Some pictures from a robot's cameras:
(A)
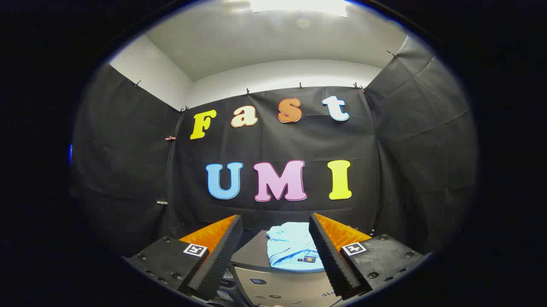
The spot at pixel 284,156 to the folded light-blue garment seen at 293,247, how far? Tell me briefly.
Just about 70.7 centimetres.

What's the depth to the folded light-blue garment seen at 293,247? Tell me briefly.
The camera is 34.8 centimetres from the folded light-blue garment seen at 293,247.

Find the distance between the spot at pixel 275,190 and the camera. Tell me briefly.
The spot at pixel 275,190 sits about 90.8 centimetres away.

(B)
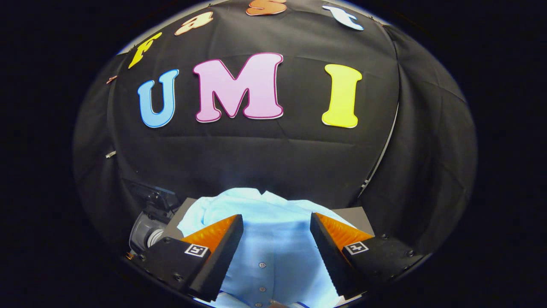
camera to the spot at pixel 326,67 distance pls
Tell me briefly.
Estimated at 38.2 centimetres.

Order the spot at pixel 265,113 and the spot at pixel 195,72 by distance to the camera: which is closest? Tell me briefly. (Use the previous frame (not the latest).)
The spot at pixel 265,113 sits closer.

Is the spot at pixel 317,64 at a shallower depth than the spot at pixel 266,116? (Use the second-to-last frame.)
No.

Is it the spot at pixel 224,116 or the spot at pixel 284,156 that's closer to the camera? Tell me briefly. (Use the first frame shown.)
The nearer one is the spot at pixel 284,156.

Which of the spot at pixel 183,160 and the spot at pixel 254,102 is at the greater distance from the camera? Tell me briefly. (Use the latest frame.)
My answer is the spot at pixel 183,160.

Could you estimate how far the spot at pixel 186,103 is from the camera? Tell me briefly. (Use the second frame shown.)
Around 45.0 centimetres.

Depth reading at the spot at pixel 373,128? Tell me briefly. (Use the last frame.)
Maybe 49.2 centimetres.

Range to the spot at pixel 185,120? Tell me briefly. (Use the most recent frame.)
Close to 48.8 centimetres.

